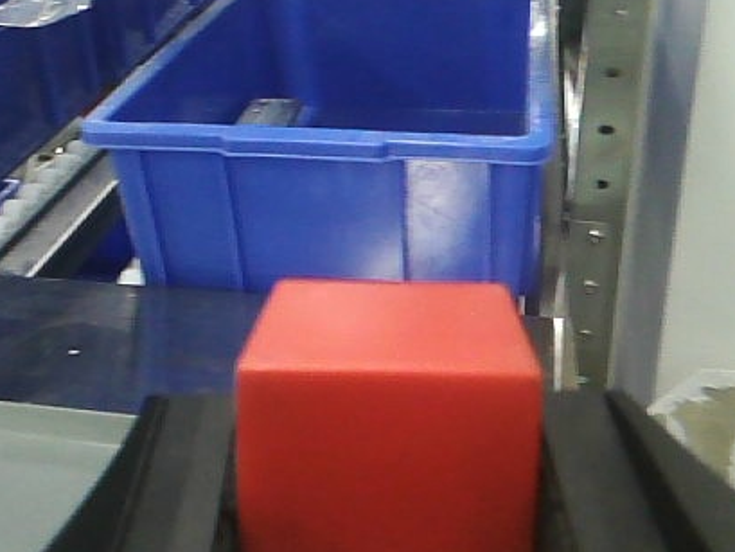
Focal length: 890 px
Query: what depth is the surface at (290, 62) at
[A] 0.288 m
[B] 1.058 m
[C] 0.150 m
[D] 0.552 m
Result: B
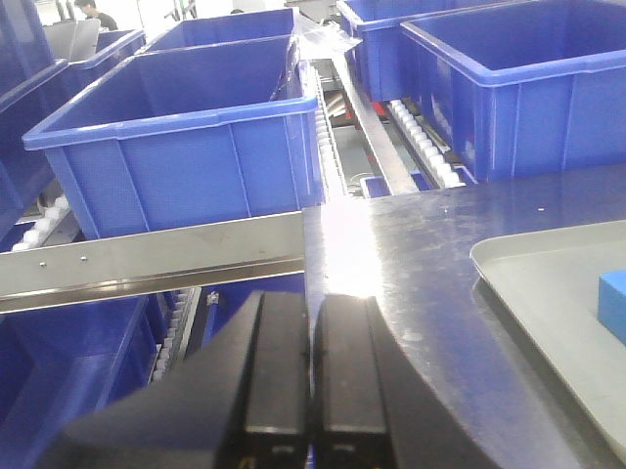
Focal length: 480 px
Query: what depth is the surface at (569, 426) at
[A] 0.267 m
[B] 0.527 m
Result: A
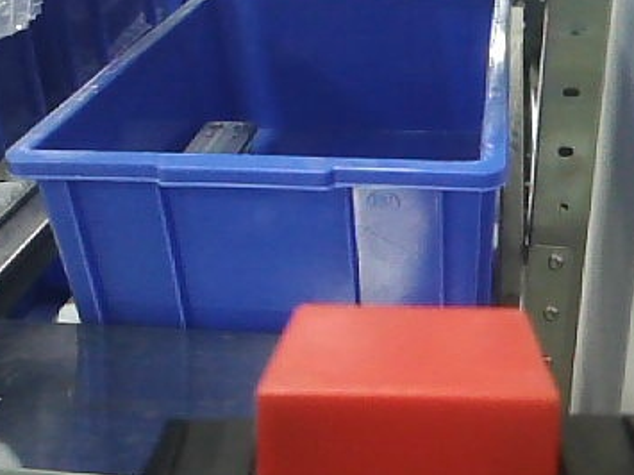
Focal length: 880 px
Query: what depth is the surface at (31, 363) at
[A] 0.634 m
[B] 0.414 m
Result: A
